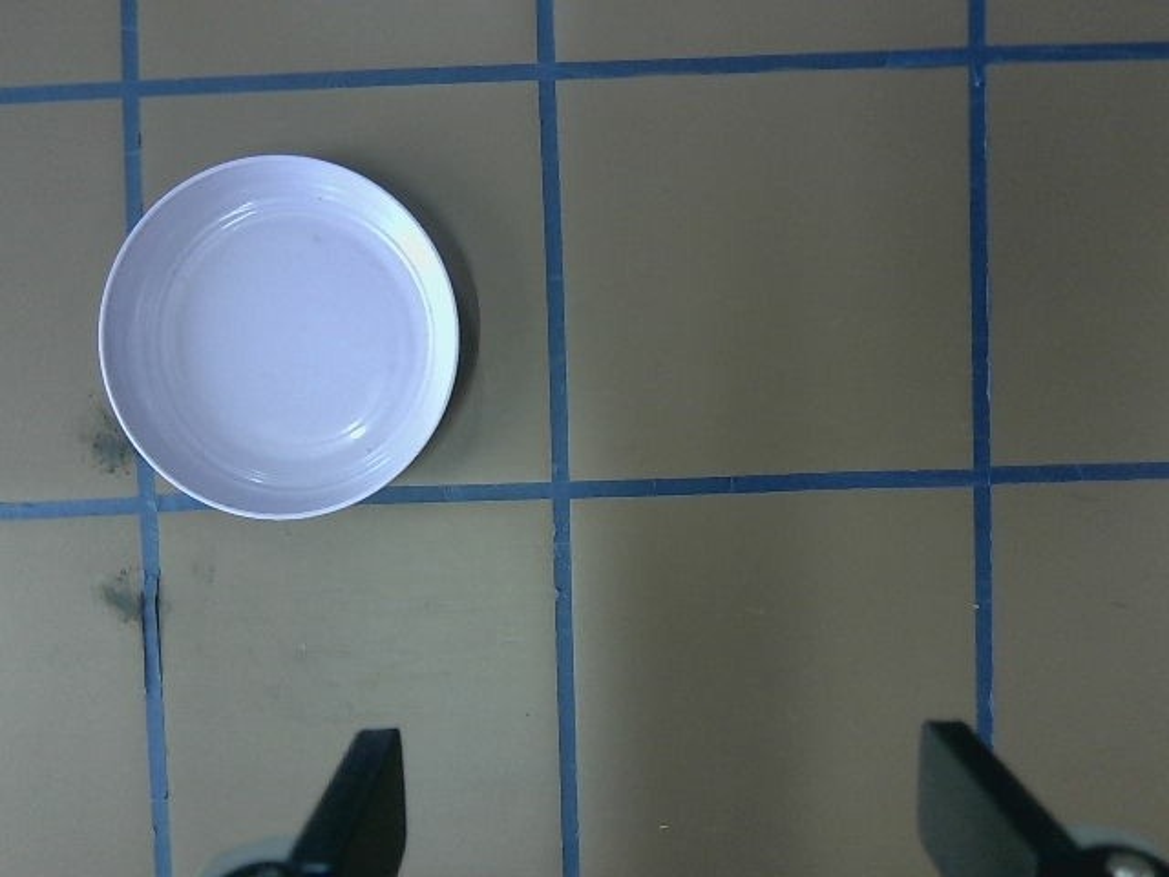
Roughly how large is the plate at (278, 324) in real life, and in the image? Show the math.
Physical size ≈ 19.8 cm
Opposite edges: (278, 156), (278, 517)
Size in the image = 517 − 156 = 361 px
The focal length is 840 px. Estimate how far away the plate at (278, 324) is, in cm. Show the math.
Distance from the camera = focal length × physical size / size in the image = 840 × 19.8 / 361 = 46.1 cm
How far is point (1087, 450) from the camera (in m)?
0.478
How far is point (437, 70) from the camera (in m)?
0.481
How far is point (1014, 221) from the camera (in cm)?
47.6
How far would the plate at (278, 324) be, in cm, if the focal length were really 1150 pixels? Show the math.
Distance from the camera = focal length × physical size / size in the image = 1150 × 19.8 / 361 = 63.1 cm
